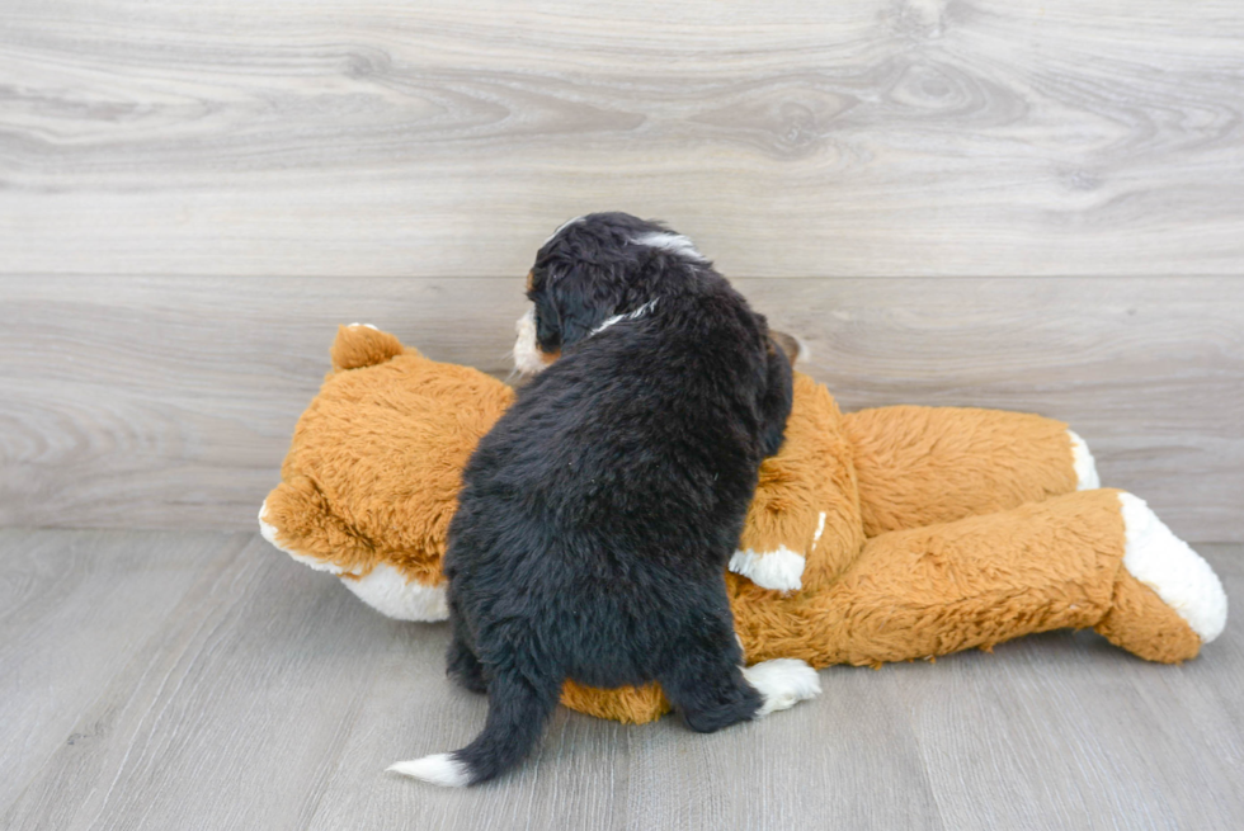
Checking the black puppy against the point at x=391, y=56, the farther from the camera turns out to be the point at x=391, y=56.
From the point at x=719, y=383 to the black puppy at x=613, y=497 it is 3.9 in.
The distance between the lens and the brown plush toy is 33.7 in.
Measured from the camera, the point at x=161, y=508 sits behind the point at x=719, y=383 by 12.1 in.
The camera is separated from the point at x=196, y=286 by 40.2 in.
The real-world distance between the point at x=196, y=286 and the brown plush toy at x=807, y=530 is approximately 20.4 in.
